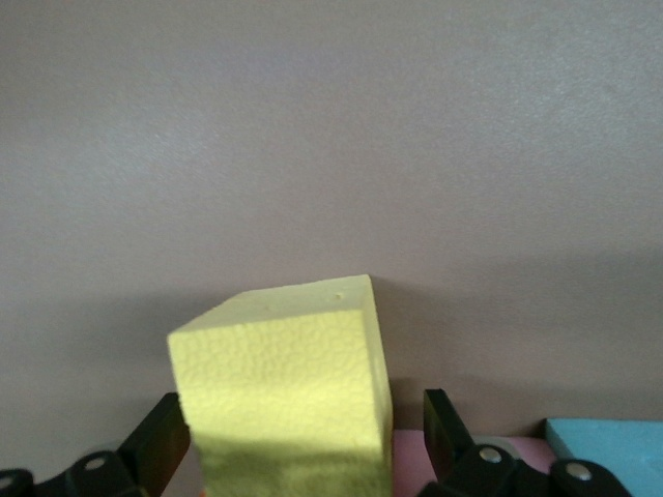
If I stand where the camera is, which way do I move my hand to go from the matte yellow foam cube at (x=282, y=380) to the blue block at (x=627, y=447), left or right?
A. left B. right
B.
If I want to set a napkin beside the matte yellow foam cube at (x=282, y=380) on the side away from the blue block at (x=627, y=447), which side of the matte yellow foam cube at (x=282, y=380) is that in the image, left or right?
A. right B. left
B.
